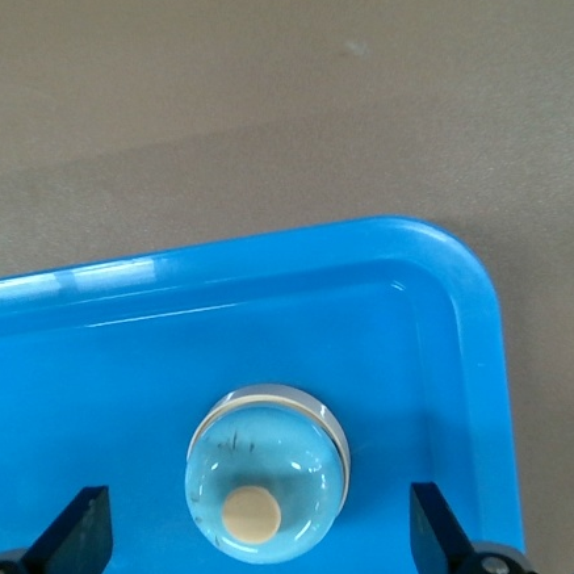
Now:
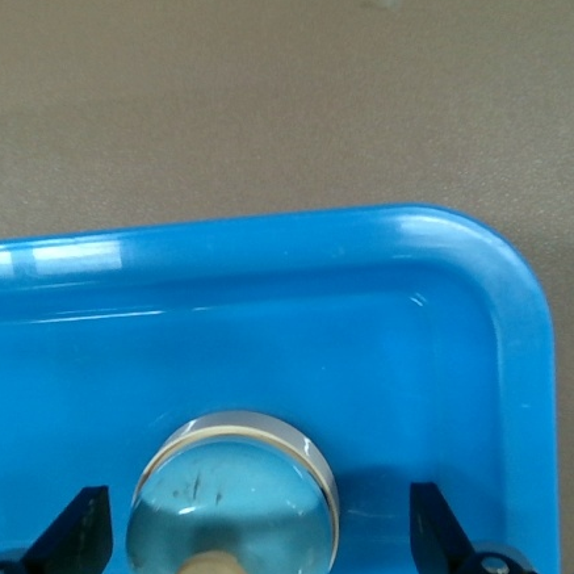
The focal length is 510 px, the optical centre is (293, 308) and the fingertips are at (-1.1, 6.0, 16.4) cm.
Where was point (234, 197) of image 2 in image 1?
[249, 215]
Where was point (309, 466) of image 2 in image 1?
[323, 424]
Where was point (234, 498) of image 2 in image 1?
[264, 448]
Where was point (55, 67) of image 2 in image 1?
[104, 123]
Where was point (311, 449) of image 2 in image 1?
[326, 413]
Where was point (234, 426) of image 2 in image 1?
[263, 395]
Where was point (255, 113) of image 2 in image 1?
[261, 147]
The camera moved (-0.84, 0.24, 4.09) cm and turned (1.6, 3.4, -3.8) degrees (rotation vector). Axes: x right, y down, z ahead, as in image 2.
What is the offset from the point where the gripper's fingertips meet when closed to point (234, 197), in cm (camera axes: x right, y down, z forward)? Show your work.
In image 1: (249, 215)
Lens distortion: small
Corrected for the turn = (249, 215) rotated by (-1.6, -3.4, 3.8) degrees = (224, 225)
Parallax in y = 225 - 197 = 28 px
Pixels from centre = 225 - 308 = -83 px
Depth = (focal length · move down - pixels from centre · move ahead) / parallax = (510 · 0.24 - (-83) · 4.09) / 28 = (122.4 - (-339.47)) / 28 = 461.87 / 28 = 16.5 cm
Right of the camera = (x - centre x) · depth / focal length = (234 - 293) · 16.5 / 510 = -1.9 cm
Down from the camera = (y - centre y) · depth / focal length = (197 - 308) · 16.5 / 510 = -3.6 cm
Offset = (right, down, depth) - fingertips = (-1.9, -3.6, 16.5) - (-1.1, 6.0, 16.4) = (-0.8, -9.6, 0.1) cm
Between the fingers? no
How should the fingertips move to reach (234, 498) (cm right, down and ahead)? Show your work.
In image 1: (264, 448)
Lens distortion: small
Corrected for the turn = (264, 448) rotated by (-1.6, -3.4, 3.8) degrees = (223, 461)
Parallax in y = 461 - 498 = -37 px
Pixels from centre = 461 - 308 = 153 px
Depth = (focal length · move down - pixels from centre · move ahead) / parallax = (510 · 0.24 - 153 · 4.09) / (-37) = (122.4 - 625.77) / (-37) = -503.37 / (-37) = 13.6 cm
Right of the camera = (x - centre x) · depth / focal length = (234 - 293) · 13.6 / 510 = -1.6 cm
Down from the camera = (y - centre y) · depth / focal length = (498 - 308) · 13.6 / 510 = 5.1 cm
Offset = (right, down, depth) - fingertips = (-1.6, 5.1, 13.6) - (-1.1, 6.0, 16.4) = (-0.5, -0.9, -2.8) cm
Between the fingers? maybe
